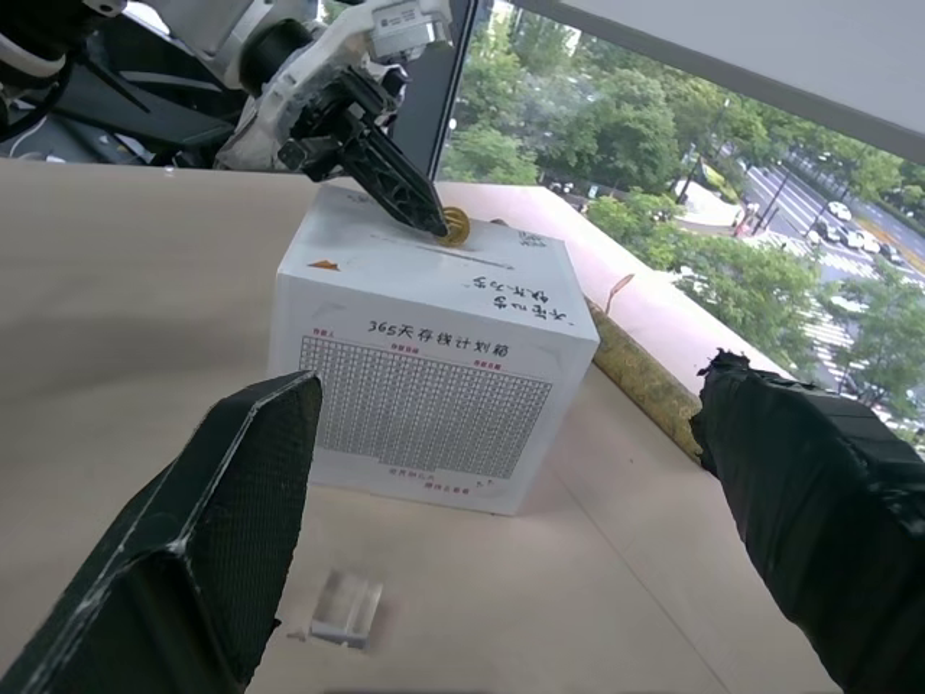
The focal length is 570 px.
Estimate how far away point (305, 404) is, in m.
0.094
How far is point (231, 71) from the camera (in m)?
0.310
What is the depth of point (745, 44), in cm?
65.9
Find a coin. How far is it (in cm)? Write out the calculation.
Location: (457, 224)
Opposite edges: (452, 246), (458, 208)
Span in pixels = sqrt((458 - 452)^2 + (246 - 208)^2) = 38 px
Real span: about 2.5 cm
Depth = focal length * real span / span in pixels = 570 * 2.5 / 38 = 37.5 cm
